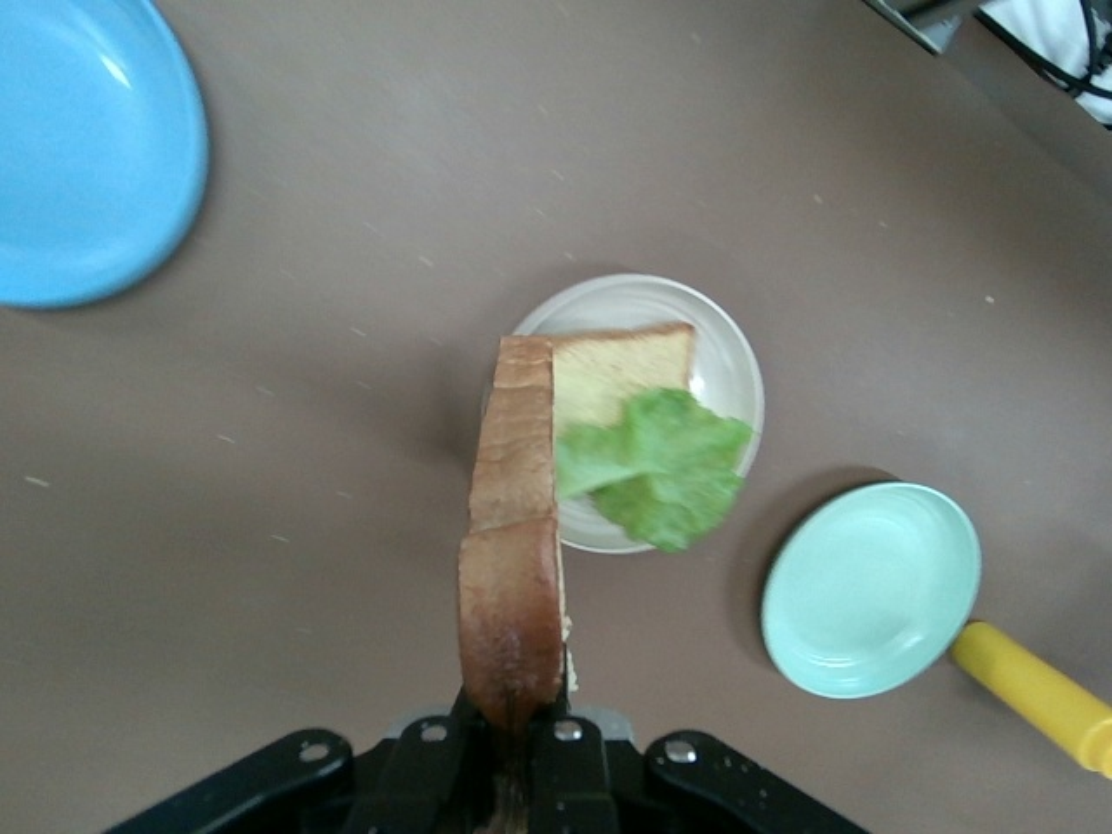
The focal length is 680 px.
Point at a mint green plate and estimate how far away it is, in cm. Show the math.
Position in the image: (871, 591)
Edge pixels: (785, 675), (957, 503)
Size in the image = √((957 − 785)² + (675 − 503)²) = 243 px
Real size ≈ 20.0 cm
Depth = focal length × real size ÷ size in the image = 680 × 20.0 ÷ 243 = 56.0 cm
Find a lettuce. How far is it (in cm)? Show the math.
Position in the image: (657, 473)
Edge pixels: (617, 522), (687, 393)
Size in the image = √((687 − 617)² + (522 − 393)²) = 147 px
Real size ≈ 10.3 cm
Depth = focal length × real size ÷ size in the image = 680 × 10.3 ÷ 147 = 47.6 cm
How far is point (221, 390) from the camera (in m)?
0.43
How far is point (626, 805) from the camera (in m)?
0.11
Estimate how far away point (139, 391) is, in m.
0.42
